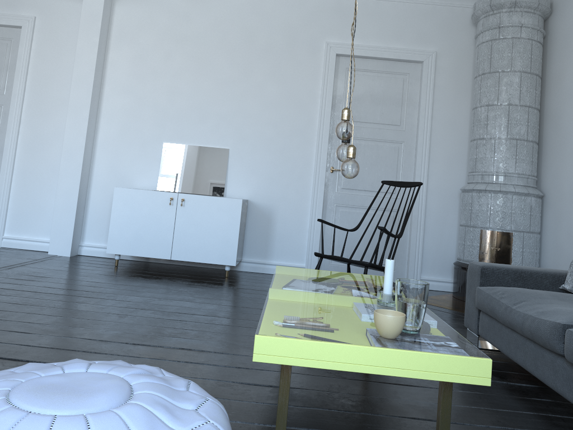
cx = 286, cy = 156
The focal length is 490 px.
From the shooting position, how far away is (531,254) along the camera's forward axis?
4370 mm

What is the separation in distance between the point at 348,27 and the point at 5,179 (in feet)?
13.0

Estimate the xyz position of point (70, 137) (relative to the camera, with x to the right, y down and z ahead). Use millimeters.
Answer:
(-2192, -191, 5007)

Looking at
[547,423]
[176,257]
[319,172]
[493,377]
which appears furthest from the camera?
[319,172]

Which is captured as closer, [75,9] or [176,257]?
[176,257]

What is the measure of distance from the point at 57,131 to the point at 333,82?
116 inches

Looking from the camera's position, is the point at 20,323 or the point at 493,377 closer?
the point at 493,377

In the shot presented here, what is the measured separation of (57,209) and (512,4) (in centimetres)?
482

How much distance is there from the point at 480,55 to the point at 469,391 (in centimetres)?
349

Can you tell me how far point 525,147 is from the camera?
14.7 feet

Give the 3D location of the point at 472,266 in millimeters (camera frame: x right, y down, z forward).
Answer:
(1146, 680, 3034)

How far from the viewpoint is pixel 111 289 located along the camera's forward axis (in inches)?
140

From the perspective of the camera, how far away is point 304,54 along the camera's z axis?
207 inches

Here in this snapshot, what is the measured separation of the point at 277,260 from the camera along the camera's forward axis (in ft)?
16.6

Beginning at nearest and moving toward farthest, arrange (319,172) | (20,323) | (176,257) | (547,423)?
1. (547,423)
2. (20,323)
3. (176,257)
4. (319,172)

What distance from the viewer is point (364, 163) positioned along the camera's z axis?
17.0ft

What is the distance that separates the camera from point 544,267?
14.5 ft

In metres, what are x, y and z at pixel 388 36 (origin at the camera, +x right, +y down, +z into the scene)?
(1.08, -1.27, 5.25)

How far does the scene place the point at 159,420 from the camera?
2.71 feet

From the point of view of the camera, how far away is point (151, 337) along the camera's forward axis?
2.48 meters

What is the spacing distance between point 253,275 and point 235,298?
1.21 metres

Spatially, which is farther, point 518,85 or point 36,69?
point 36,69

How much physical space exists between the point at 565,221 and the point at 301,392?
3201 mm
